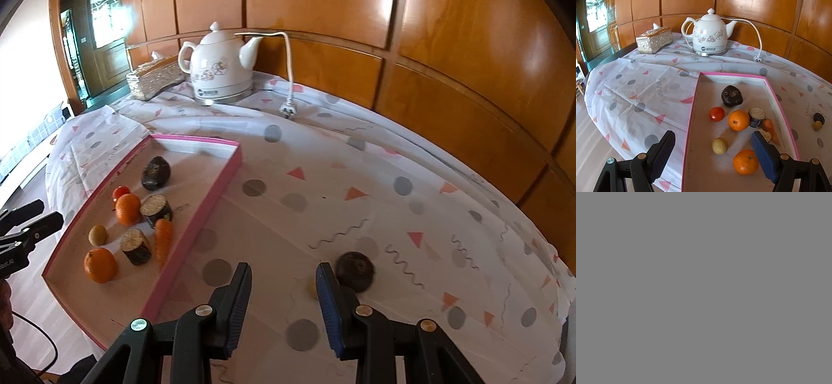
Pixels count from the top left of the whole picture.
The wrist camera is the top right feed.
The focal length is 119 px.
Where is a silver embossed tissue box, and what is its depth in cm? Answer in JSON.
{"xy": [654, 39], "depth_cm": 45.2}
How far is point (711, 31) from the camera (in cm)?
39.5
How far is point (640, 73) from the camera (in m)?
0.36
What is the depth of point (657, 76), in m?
0.35
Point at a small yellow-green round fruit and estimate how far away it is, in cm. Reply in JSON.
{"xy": [720, 145], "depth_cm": 17.5}
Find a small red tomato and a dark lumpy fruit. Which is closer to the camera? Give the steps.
Small red tomato: pixel (716, 113), depth ≈ 22.1 cm
Dark lumpy fruit: pixel (731, 95), depth ≈ 25.5 cm
Depths: 22.1 < 25.5
Closer to the camera: small red tomato
